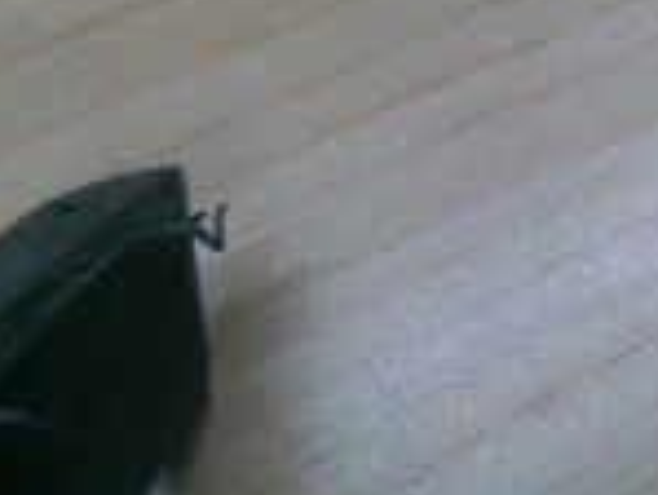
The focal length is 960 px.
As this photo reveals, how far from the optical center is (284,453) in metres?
0.104

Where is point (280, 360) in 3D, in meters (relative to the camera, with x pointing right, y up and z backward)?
(-0.004, -0.012, -0.107)

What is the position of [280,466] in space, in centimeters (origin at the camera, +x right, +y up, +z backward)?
(-0.4, -2.2, -10.3)

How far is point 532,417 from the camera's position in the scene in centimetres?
9.9

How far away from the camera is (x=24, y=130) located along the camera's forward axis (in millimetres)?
121

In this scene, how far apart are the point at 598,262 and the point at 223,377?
0.041 m

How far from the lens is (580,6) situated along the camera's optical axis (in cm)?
11.1

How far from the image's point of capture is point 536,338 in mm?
101

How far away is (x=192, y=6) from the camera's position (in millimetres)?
122

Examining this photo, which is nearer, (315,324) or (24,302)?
(24,302)

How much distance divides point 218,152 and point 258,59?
1.2cm

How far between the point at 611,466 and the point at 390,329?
1.06 inches

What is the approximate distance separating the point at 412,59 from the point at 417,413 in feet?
0.135

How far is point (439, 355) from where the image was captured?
0.103 m

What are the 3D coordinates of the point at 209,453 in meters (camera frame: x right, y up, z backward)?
(-0.011, -0.021, -0.105)

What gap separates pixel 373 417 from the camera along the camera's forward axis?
0.103m

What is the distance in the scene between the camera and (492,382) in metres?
0.101

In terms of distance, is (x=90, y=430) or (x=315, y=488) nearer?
(x=90, y=430)

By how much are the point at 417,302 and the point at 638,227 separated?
0.025 metres

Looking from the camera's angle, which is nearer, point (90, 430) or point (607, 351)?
point (90, 430)
